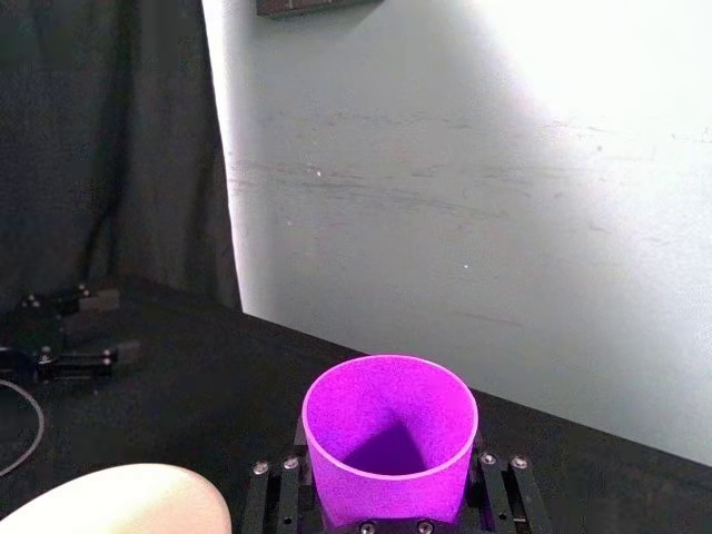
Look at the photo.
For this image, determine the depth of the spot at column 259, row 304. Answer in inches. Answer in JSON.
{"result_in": 43.1}

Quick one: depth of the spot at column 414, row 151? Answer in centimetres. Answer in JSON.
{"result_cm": 76.2}

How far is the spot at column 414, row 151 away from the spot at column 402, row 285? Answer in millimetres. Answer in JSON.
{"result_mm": 252}

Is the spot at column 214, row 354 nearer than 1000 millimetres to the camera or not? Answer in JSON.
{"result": true}

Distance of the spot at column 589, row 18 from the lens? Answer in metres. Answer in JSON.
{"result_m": 0.577}

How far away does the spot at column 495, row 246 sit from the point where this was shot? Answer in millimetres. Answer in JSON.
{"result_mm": 729}

